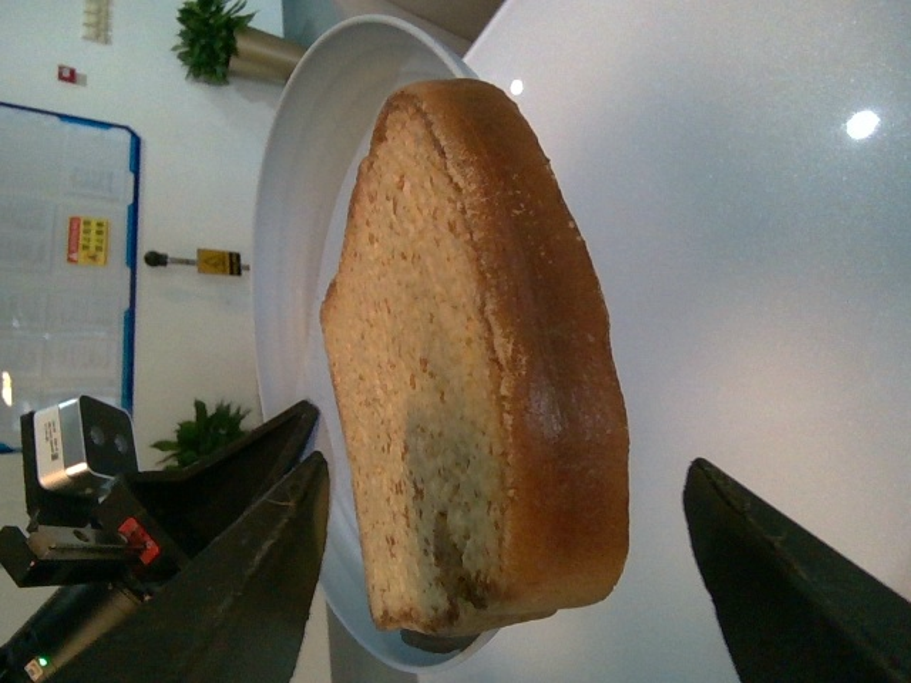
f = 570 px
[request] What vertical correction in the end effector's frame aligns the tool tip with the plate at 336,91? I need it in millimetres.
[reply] Up: 48 mm.
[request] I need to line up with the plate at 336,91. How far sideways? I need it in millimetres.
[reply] Left: 51 mm.
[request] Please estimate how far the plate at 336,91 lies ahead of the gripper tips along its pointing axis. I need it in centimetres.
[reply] 14.7 cm.
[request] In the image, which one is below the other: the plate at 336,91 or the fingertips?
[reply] The fingertips.
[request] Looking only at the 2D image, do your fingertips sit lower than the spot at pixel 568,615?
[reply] No.
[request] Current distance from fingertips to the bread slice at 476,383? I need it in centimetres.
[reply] 2.6 cm.
